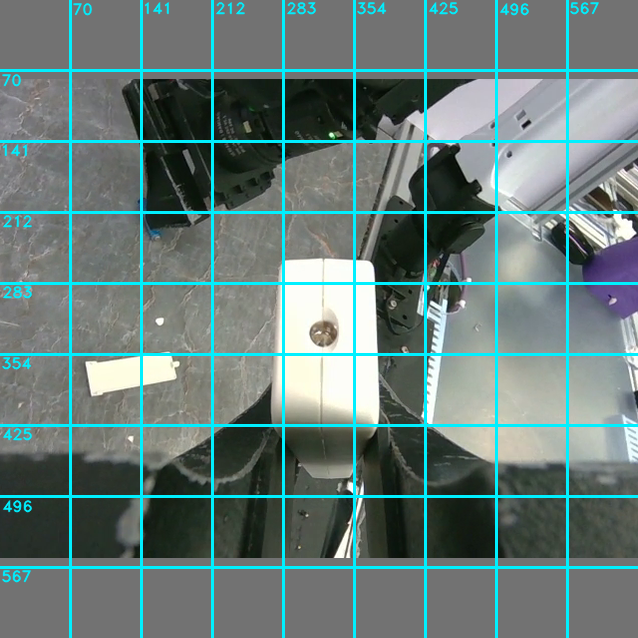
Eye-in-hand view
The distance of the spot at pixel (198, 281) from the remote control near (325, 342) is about 33.9 cm.
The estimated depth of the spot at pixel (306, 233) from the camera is 49.1 cm.
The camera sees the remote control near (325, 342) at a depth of 8.1 cm.
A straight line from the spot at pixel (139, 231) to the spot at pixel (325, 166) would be 26.7 cm long.
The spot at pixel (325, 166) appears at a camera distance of 56.0 cm.
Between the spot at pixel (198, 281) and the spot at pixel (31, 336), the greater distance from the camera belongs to the spot at pixel (198, 281).
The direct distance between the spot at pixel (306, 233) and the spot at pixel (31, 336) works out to 28.3 cm.
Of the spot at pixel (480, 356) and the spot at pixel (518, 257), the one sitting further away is the spot at pixel (518, 257).
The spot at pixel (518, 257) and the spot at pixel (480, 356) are 24.1 cm apart.
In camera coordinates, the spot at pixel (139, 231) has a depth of 39.3 cm.
